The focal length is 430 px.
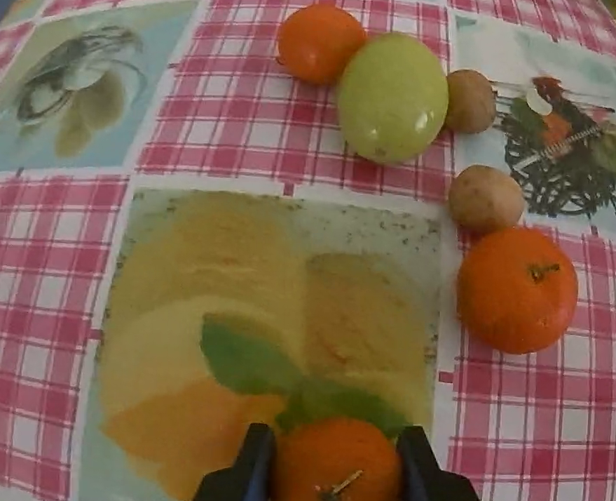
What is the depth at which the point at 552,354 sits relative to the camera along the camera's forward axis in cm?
13.3

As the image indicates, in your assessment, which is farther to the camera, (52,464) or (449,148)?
(449,148)

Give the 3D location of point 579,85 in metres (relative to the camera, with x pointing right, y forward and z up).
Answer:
(0.140, 0.184, 0.094)

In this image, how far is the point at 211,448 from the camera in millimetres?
122

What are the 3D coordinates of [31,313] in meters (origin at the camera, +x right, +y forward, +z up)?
(-0.106, 0.139, -0.019)

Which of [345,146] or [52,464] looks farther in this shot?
[345,146]

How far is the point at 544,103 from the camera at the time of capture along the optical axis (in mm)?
179

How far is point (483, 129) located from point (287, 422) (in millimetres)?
131

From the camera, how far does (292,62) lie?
16.3cm

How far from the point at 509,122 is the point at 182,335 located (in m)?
0.161

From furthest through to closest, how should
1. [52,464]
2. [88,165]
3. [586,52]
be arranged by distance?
[586,52] → [88,165] → [52,464]

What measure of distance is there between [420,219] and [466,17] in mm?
132

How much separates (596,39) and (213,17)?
22.1 centimetres

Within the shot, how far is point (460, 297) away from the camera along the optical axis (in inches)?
5.04

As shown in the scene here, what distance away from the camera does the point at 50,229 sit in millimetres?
153

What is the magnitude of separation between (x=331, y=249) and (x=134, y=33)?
16.4cm

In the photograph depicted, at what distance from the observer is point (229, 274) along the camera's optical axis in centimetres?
14.5

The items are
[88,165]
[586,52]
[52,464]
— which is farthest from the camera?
[586,52]

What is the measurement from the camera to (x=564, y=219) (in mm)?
154

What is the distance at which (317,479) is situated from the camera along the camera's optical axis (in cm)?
9.2

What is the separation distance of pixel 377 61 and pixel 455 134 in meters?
0.051

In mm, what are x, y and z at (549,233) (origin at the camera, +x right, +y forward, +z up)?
(94, 151, 10)
